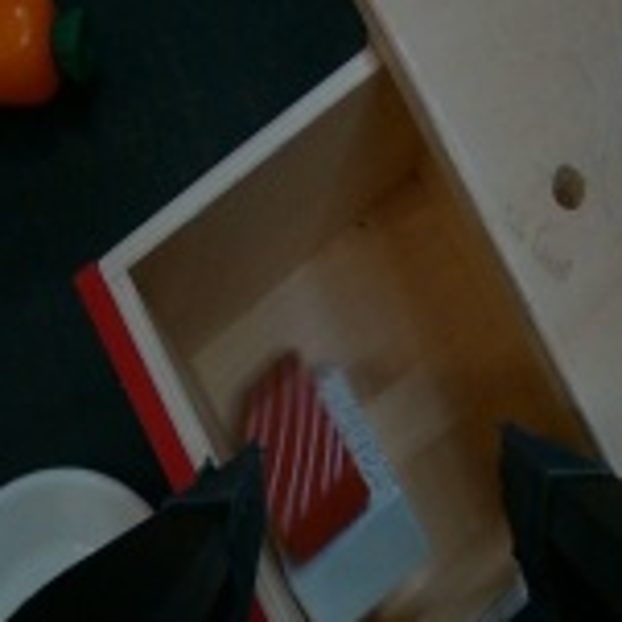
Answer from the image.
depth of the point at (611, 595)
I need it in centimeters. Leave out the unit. 9.2
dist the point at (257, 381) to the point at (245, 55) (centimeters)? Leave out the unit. 10.6
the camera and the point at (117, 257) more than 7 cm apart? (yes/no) yes
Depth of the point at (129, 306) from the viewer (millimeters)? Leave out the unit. 162
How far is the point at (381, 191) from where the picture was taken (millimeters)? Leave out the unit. 251
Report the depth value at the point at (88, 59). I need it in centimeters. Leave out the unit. 25.8
